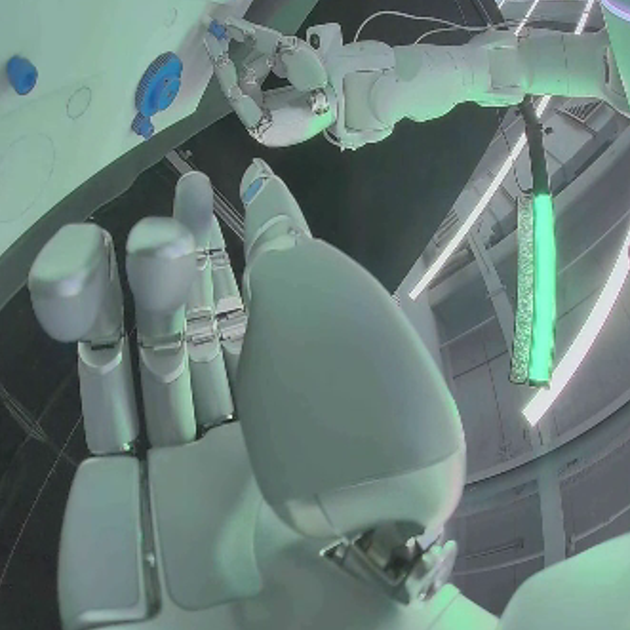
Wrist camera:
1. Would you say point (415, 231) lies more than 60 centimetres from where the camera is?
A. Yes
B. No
A. Yes
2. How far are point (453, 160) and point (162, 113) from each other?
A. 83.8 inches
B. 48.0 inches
B. 48.0 inches
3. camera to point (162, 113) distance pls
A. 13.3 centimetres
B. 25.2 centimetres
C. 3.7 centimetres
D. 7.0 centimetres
B. 25.2 centimetres
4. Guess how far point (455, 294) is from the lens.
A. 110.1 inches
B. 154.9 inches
A. 110.1 inches
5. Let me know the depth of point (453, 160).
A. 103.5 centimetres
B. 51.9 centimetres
A. 103.5 centimetres
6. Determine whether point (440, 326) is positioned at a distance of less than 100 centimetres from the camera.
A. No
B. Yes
A. No
